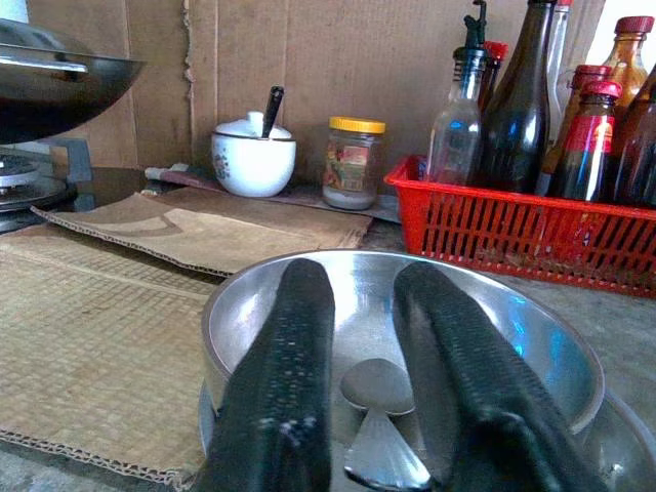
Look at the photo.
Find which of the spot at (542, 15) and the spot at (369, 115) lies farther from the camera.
spot at (369, 115)
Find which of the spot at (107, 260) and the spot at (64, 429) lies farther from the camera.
spot at (107, 260)
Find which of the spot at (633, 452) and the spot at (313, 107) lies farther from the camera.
spot at (313, 107)
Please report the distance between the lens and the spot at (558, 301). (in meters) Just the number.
0.351
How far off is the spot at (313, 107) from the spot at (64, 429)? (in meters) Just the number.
0.527
